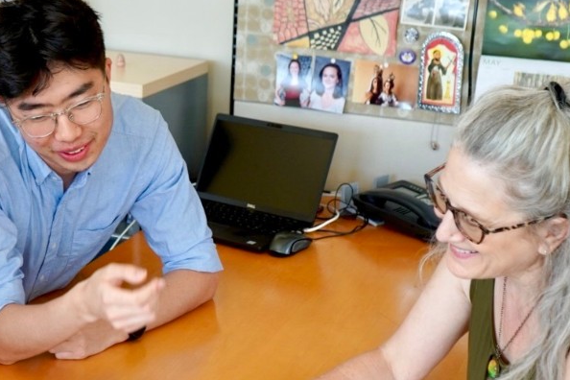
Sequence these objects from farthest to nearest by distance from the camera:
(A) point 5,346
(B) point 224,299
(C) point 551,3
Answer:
(C) point 551,3, (B) point 224,299, (A) point 5,346

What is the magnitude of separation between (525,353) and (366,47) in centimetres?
130

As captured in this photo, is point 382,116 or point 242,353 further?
point 382,116

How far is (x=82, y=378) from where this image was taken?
5.06ft

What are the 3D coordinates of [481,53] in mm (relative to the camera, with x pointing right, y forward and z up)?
(449, 2483, 314)

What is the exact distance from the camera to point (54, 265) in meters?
1.92

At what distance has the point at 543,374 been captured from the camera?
1.36 metres

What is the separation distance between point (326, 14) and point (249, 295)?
913mm

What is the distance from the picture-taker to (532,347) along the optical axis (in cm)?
138

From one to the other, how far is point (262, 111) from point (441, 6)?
0.52 m

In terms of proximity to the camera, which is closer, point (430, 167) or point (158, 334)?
point (158, 334)

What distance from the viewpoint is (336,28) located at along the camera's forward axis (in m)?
2.59

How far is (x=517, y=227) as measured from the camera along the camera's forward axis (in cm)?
136

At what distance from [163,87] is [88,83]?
80 centimetres

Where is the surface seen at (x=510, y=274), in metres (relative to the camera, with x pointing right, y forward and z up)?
(0.30, 1.45, -0.12)

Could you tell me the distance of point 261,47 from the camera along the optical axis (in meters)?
2.66

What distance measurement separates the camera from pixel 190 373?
1588 mm

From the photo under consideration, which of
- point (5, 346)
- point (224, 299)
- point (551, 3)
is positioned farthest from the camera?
point (551, 3)

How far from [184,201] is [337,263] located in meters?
0.38

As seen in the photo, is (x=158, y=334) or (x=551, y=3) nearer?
(x=158, y=334)

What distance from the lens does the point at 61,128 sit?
1657 millimetres

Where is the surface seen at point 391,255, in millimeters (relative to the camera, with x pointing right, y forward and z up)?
(222, 2212, -138)

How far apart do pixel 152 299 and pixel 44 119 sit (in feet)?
1.28
